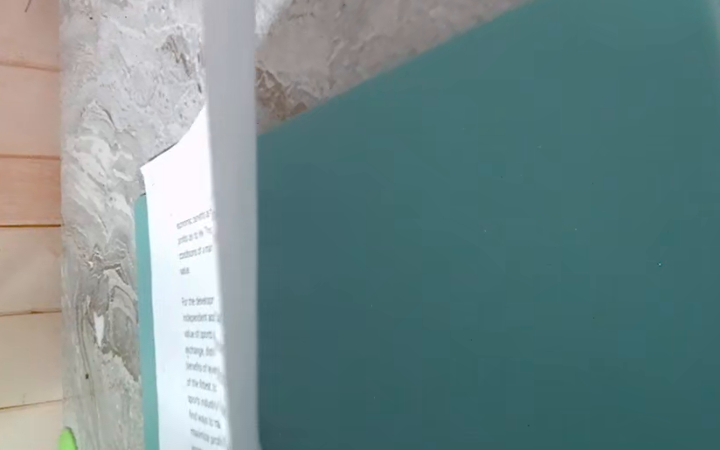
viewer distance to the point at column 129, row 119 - 11 inches.
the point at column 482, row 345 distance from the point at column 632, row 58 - 2 inches.
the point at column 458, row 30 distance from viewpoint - 5 inches.
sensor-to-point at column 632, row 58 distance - 4 inches.
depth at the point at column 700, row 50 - 3 inches.
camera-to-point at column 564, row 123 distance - 4 inches.
